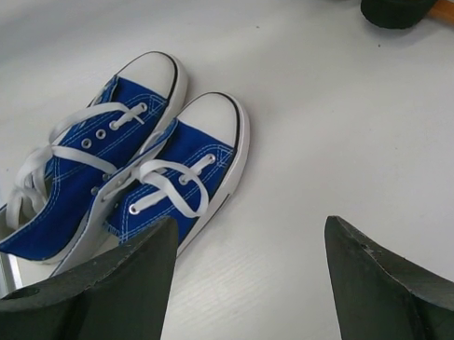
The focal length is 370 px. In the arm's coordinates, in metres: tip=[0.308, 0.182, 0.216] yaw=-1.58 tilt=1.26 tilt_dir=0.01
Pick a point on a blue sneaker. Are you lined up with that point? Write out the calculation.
Blue sneaker: pixel (49, 216)
Where the gripper would land if it went straight down: (267, 283)
Offset right in the picture ≈ -0.185 m
Offset up in the picture ≈ 0.049 m
Picture right, in the arm's axes = (cos(yaw), sin(yaw)) = (cos(-1.58), sin(-1.58)) = (-0.009, -1.000)
Picture up, in the arm's axes = (-sin(yaw), cos(yaw)) = (1.000, -0.009)
Move = offset right × picture right + offset up × picture up = -0.185 × (-0.009, -1.000) + 0.049 × (1.000, -0.009) = (0.051, 0.185) m
New position = tip + move = (0.308, 0.182) + (0.051, 0.185) = (0.359, 0.367) m
Length of the move = √(0.051² + 0.185²) = 0.192 m
Lined up (within 0.02 m)? 0.192 ≥ 0.02, so no
